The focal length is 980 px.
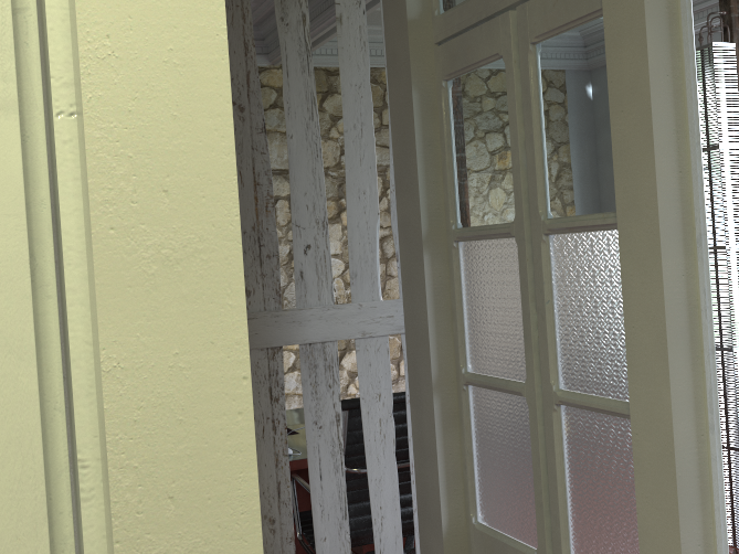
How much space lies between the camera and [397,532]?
3367 mm

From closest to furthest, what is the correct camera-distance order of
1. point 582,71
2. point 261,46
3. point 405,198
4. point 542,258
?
point 582,71
point 542,258
point 405,198
point 261,46

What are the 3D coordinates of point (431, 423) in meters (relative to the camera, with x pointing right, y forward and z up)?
(0.19, 2.97, -0.44)

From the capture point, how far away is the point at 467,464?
2952 millimetres

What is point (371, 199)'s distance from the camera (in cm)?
334

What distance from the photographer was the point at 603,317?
7.44 feet

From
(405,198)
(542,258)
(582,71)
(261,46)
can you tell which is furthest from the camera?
(261,46)

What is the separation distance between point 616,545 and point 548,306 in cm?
60

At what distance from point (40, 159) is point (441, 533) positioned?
2472 mm

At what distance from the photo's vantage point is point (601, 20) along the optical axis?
2186mm

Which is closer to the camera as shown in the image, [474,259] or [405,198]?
[474,259]

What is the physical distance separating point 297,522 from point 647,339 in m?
2.35

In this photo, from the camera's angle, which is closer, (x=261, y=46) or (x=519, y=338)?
(x=519, y=338)

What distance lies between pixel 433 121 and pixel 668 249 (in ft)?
3.88

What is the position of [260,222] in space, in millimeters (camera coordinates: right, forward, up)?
(-355, 3190, 178)

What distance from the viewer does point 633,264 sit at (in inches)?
78.5

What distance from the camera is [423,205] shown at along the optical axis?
116 inches

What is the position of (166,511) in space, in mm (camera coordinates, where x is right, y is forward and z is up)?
(-136, 662, -157)

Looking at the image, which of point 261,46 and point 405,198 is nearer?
point 405,198

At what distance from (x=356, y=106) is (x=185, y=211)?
270cm

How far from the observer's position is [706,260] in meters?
1.95

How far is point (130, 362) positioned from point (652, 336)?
1491mm

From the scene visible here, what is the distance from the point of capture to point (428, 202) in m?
2.94
